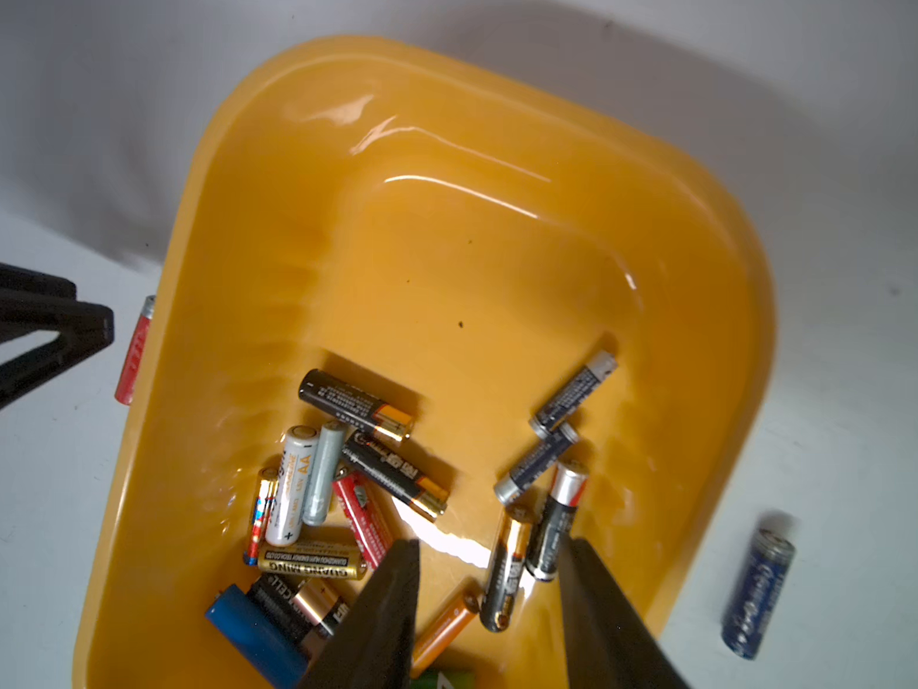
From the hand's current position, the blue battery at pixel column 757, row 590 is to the right.
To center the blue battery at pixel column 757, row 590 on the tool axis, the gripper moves 4.4 inches right and 2.8 inches down.
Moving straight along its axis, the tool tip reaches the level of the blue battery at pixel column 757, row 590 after 1.5 inches.
